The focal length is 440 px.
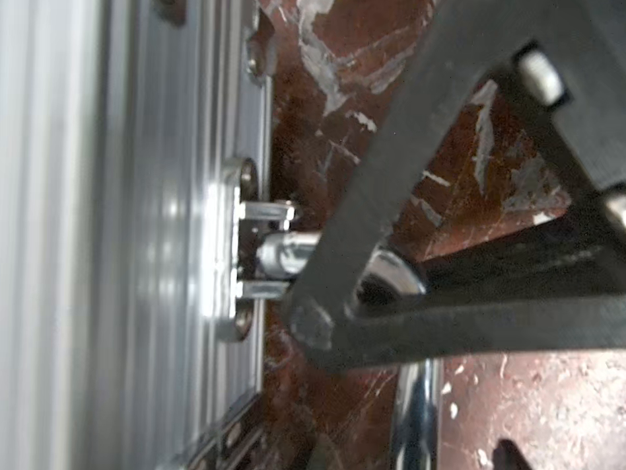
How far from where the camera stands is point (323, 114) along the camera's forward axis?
131 mm

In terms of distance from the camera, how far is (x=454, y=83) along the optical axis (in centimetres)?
5.7

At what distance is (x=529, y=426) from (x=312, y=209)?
0.09 meters

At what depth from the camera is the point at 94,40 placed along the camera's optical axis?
6.3 centimetres

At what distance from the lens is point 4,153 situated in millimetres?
61

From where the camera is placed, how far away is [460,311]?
0.07 metres

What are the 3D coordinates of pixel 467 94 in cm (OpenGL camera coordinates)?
(2.1, 1.8, -5.7)

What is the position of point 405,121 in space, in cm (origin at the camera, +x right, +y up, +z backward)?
(1.4, 1.6, -6.4)

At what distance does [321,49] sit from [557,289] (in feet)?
0.31

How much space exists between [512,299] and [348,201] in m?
0.03

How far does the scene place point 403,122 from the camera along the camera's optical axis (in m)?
0.06

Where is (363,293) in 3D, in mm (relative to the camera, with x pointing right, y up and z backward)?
(11, -11, -90)

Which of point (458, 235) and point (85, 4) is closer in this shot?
point (85, 4)

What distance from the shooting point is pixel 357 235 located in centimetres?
7.7

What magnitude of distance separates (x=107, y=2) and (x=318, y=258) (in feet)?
0.15

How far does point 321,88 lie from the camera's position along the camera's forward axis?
5.16 inches

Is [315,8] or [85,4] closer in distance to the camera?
[85,4]

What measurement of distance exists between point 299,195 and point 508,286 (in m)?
0.07

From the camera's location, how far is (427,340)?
0.08m

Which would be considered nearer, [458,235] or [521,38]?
[521,38]
